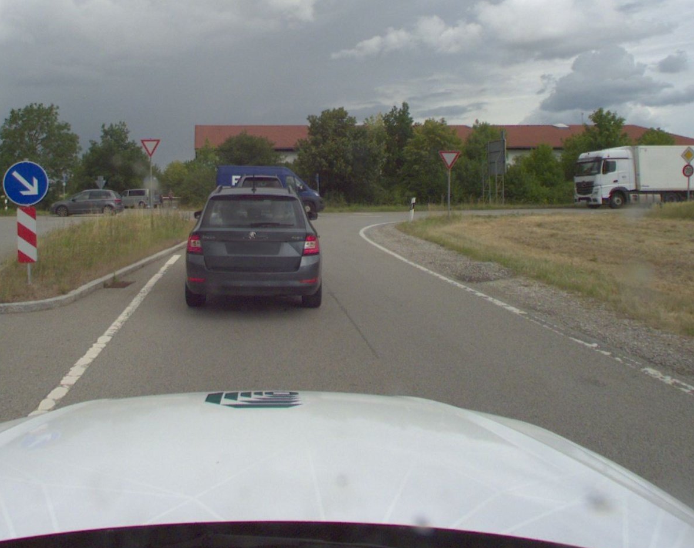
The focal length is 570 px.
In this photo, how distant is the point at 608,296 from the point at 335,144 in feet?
126

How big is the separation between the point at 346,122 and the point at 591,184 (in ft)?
59.2

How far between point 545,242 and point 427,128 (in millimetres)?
35037

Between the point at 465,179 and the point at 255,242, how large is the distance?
147 feet

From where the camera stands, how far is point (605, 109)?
52.2 m

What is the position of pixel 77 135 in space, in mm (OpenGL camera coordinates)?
(-22049, 10907, -42687)

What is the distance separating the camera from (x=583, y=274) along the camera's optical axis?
34.2ft

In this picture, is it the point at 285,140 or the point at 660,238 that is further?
the point at 285,140

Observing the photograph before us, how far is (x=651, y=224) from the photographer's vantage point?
22.2 m

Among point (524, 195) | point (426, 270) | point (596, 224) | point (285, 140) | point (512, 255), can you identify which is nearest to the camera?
point (426, 270)

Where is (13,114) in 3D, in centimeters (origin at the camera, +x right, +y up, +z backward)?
(-2573, 1182, -3910)

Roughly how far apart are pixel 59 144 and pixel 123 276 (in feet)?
136

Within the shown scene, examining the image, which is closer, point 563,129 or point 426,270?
point 426,270

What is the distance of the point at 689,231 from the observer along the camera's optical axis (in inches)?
758

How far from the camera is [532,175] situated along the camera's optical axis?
163 feet

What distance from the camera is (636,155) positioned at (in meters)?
39.2

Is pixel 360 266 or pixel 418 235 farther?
pixel 418 235

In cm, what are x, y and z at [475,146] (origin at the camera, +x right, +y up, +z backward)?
(1118, 1147, -5285)

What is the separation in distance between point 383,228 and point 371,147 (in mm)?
27290

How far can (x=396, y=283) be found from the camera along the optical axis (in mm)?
9028

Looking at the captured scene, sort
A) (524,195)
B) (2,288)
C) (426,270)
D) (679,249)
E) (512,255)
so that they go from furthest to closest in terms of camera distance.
(524,195) → (679,249) → (512,255) → (426,270) → (2,288)

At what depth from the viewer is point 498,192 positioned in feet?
162

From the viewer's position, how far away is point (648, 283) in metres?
9.95
